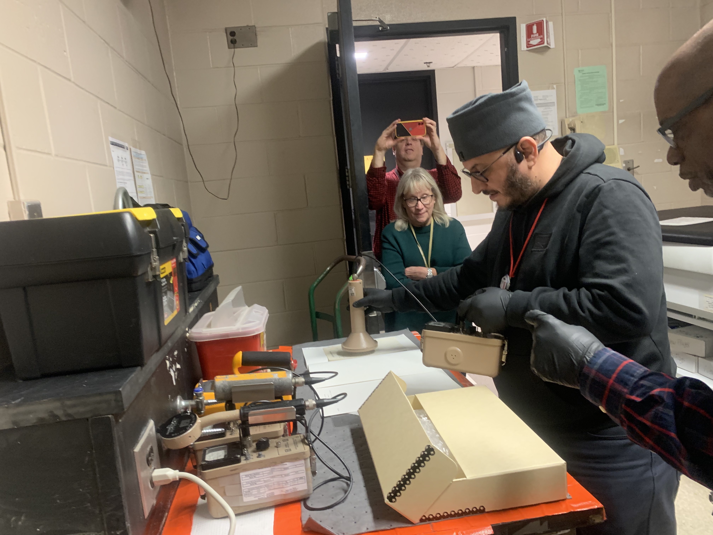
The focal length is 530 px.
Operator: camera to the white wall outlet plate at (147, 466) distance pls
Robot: 66.4 cm.
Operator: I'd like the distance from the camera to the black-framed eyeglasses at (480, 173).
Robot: 107.1 cm.
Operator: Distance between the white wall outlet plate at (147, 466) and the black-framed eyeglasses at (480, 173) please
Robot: 78.9 cm.
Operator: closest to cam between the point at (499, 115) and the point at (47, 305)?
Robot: The point at (47, 305).
